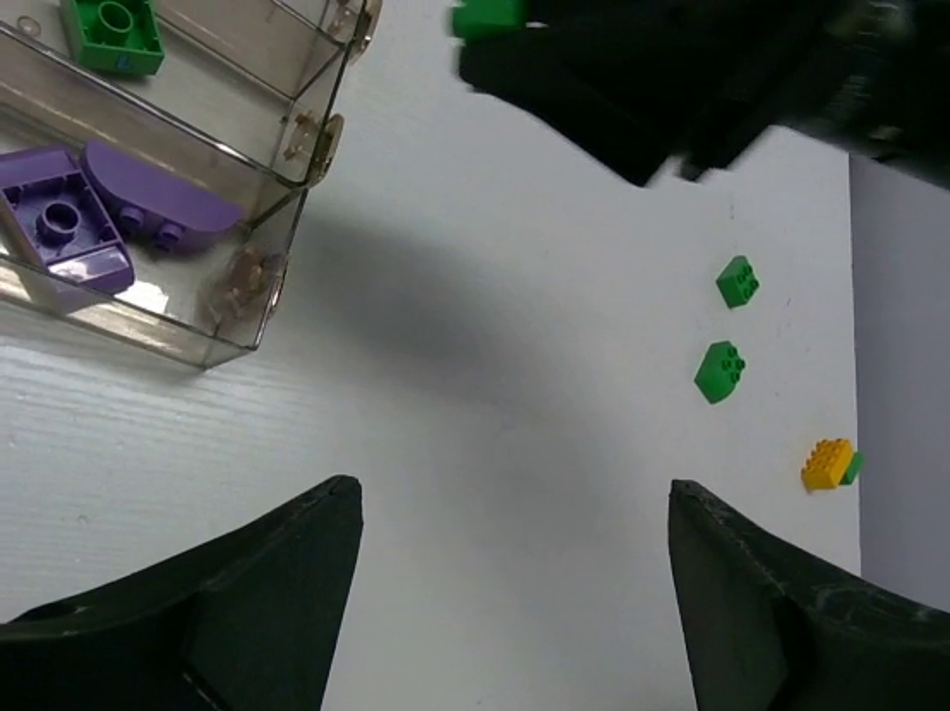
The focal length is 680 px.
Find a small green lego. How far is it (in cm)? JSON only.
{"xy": [738, 281], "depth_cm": 62.6}
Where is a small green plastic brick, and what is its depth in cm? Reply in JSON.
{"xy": [717, 377], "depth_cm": 59.0}
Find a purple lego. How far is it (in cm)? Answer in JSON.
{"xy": [155, 204], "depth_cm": 28.5}
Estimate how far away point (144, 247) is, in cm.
31.0
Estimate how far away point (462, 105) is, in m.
0.446
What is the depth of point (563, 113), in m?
0.240
